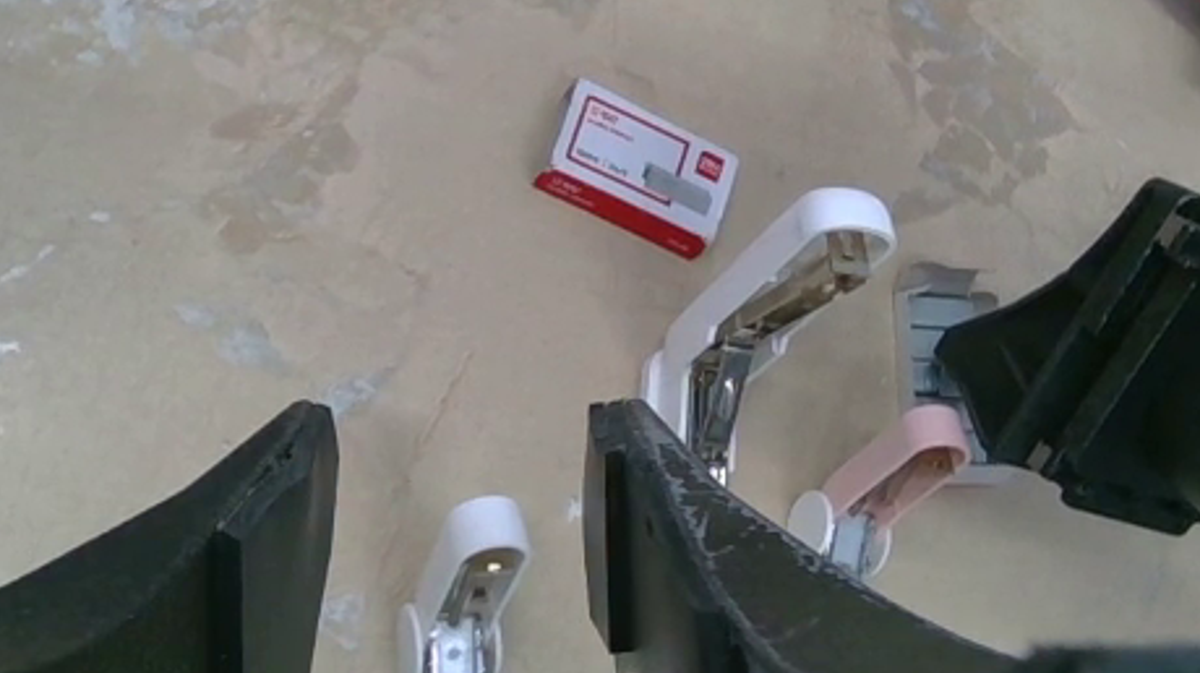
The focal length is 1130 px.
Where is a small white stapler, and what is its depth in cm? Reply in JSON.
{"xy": [463, 661], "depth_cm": 33.9}
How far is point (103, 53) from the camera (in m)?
0.364
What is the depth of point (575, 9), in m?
0.428
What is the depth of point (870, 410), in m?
0.434
